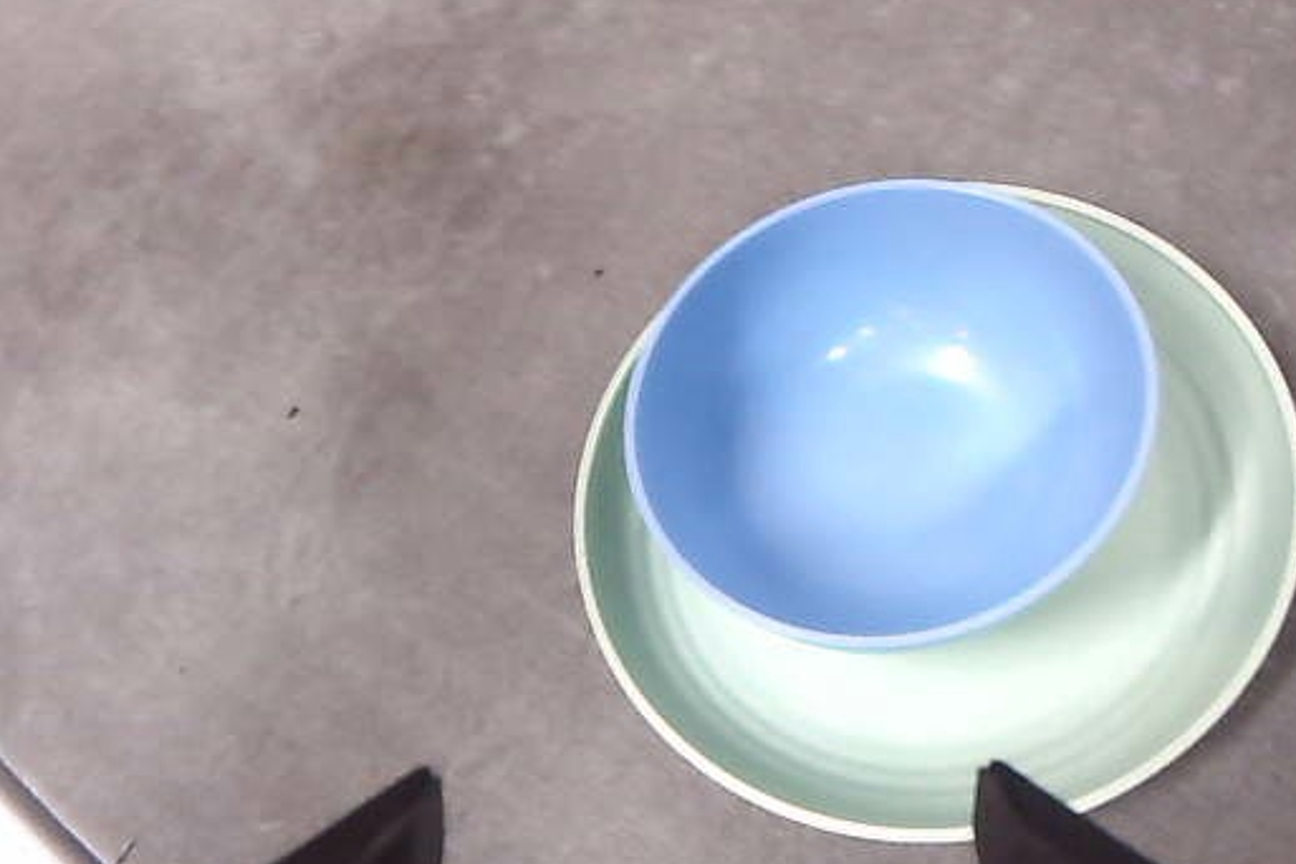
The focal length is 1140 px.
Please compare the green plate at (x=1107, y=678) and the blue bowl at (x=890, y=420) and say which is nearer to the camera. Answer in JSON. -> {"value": "green plate"}
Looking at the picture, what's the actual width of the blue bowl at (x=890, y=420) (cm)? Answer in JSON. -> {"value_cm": 13.7}
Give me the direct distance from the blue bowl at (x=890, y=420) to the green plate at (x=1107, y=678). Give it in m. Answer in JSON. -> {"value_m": 0.102}
